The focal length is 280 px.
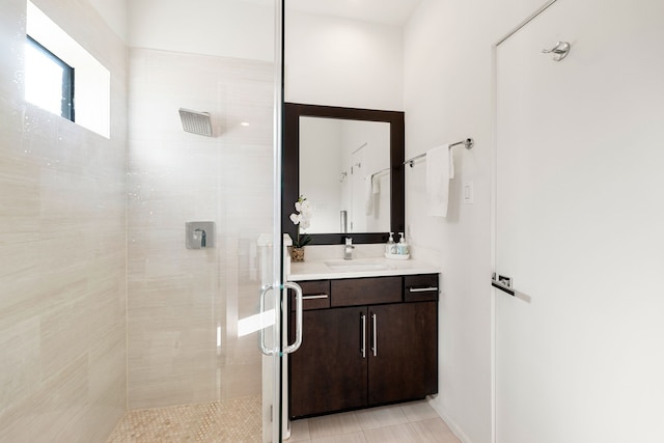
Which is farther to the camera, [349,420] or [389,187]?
[389,187]

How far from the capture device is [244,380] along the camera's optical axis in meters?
1.54

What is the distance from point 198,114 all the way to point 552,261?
1.70 m

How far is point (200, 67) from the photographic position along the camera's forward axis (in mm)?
1486

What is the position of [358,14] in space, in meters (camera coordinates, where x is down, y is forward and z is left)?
(-1.54, 2.09, -0.20)

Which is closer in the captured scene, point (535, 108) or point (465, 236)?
point (535, 108)

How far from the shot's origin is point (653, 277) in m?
0.74

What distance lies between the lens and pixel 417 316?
1.73 meters

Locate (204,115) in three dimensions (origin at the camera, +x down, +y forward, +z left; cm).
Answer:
(-55, 146, 66)

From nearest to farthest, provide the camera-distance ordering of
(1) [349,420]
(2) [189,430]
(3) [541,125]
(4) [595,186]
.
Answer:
(4) [595,186] → (3) [541,125] → (2) [189,430] → (1) [349,420]

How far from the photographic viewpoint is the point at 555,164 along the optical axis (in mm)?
1013

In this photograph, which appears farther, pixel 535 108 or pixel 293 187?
pixel 293 187

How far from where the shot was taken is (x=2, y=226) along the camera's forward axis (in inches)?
33.7

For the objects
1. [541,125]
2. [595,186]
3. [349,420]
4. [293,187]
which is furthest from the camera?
[293,187]

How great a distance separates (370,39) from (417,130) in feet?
2.72

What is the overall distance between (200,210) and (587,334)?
1664 mm

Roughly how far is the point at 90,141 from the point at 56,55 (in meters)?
0.31

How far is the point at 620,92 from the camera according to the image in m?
0.81

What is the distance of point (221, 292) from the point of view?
4.99ft

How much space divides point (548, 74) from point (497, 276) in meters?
0.83

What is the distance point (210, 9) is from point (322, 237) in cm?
155

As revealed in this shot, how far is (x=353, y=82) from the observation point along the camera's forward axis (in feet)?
7.11

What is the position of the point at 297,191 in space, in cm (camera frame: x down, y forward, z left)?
(-22, 208, 26)
